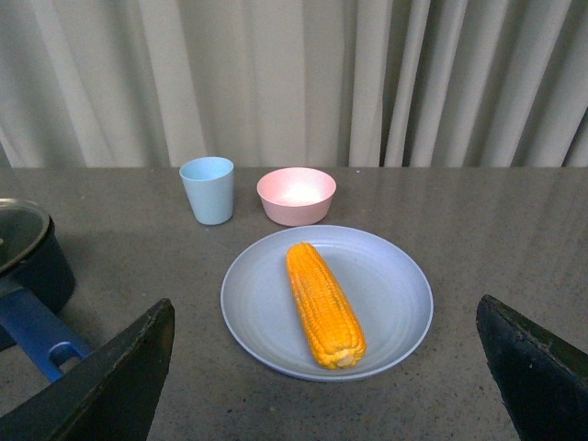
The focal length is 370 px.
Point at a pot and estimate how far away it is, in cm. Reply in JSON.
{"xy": [38, 282], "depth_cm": 37.4}
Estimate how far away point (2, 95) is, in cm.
66.1
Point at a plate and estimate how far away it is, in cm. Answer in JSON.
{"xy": [387, 288], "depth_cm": 42.7}
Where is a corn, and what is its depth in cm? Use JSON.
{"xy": [335, 337], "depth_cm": 32.7}
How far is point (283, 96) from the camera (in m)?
0.64
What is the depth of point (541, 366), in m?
0.08
